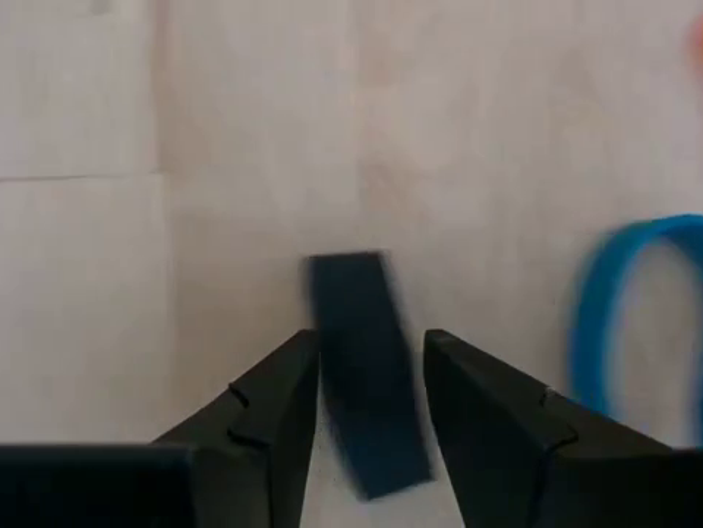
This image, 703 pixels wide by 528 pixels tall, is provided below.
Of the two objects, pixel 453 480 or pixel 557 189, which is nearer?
pixel 453 480

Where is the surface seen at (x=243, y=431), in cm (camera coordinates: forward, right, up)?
(6.0, -1.4, -2.2)

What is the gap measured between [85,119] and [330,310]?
78 millimetres

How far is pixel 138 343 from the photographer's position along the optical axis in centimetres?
11.3

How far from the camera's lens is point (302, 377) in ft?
0.26

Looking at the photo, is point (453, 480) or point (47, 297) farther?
point (47, 297)

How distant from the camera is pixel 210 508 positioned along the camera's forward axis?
3.7cm

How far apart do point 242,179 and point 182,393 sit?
5.5cm

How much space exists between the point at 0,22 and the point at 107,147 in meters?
0.04

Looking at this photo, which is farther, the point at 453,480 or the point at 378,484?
the point at 378,484

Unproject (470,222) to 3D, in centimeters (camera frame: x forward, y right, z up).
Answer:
(12.4, 3.0, 1.1)

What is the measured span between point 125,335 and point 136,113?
0.182ft

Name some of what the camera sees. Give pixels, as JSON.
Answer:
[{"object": "black rubber band", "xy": [363, 374]}]

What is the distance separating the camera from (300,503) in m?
0.08

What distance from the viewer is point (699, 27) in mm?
133

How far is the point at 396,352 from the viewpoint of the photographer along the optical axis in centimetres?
11.5

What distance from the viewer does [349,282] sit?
0.12 metres

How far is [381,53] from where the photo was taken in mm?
123
